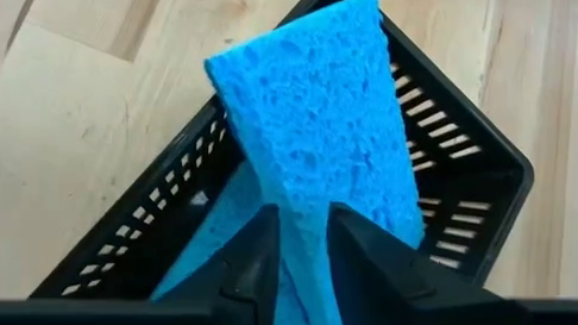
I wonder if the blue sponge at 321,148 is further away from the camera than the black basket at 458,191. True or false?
False.
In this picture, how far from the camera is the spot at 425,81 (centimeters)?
13.7
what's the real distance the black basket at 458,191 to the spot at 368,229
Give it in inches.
3.2
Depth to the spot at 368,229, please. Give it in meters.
0.088
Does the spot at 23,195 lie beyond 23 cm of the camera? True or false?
False.
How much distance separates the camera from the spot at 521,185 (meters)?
0.138
